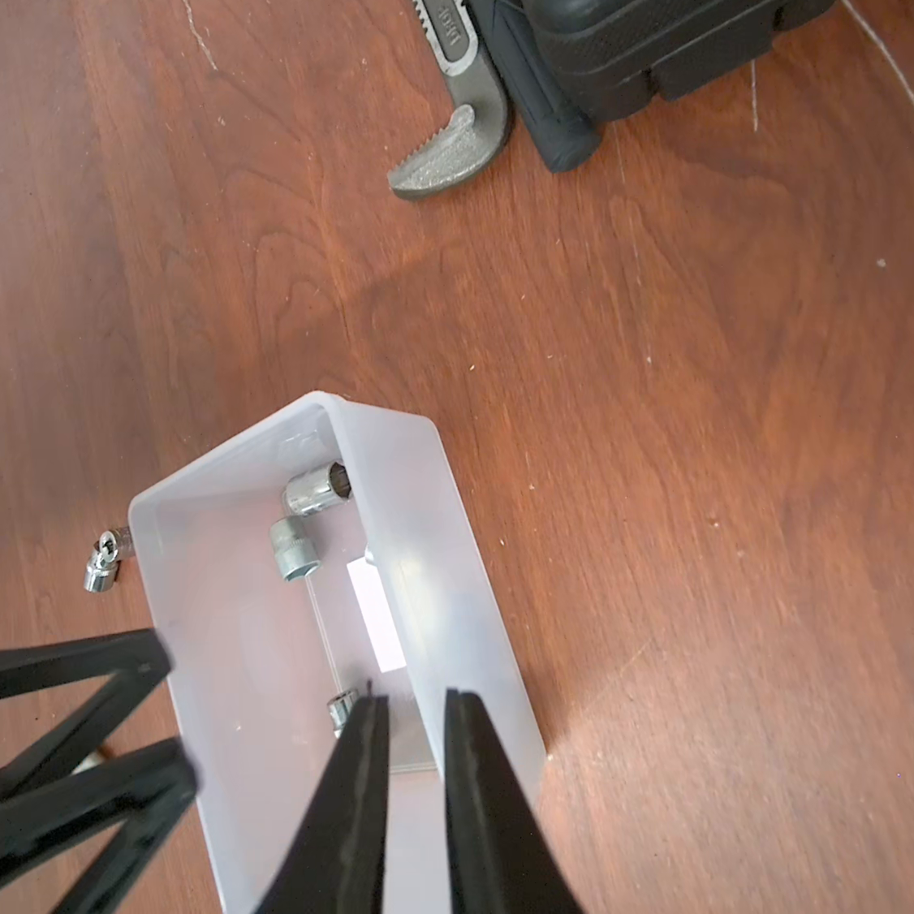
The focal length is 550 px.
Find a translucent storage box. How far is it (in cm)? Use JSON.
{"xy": [265, 722], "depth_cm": 22.1}
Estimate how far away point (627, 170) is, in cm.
18.2
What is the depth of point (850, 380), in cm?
15.5
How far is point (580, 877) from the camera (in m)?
0.198
